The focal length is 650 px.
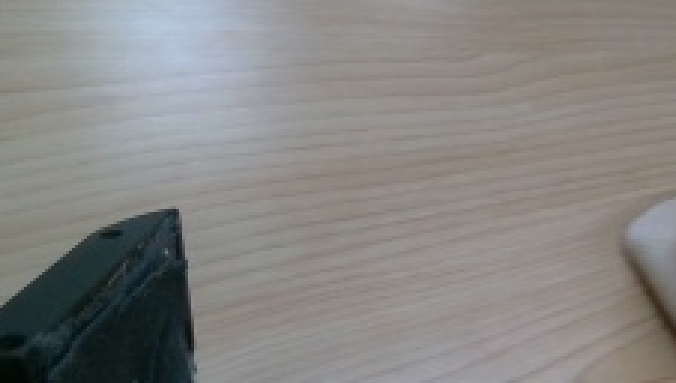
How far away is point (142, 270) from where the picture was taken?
0.084 metres

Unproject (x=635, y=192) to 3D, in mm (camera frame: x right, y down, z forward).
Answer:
(102, 0, 213)

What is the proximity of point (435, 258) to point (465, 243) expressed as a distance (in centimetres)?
1.2

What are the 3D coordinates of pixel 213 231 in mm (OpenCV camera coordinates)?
(-29, 10, 159)

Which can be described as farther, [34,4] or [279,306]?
[34,4]

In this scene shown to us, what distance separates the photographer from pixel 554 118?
231 mm

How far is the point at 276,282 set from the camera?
153mm

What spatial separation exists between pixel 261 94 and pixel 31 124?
62 mm

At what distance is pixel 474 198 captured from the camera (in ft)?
0.624

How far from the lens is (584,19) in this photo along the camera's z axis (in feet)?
0.971

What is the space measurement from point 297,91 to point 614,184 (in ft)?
0.360

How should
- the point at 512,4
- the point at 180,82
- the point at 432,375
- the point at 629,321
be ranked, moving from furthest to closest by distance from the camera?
the point at 512,4, the point at 180,82, the point at 629,321, the point at 432,375

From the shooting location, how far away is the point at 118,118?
17.8 cm

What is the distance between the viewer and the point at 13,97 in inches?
6.84

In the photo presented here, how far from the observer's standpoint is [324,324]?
148mm

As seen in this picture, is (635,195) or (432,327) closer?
(432,327)

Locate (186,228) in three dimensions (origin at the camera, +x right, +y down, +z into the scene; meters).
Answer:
(-0.035, 0.009, 0.158)

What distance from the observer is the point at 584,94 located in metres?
0.249

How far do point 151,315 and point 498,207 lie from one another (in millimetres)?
127

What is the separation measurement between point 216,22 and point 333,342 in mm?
121

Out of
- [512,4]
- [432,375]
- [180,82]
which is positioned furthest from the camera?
[512,4]

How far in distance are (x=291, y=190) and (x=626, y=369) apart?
0.326 feet

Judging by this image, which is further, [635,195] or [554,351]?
[635,195]
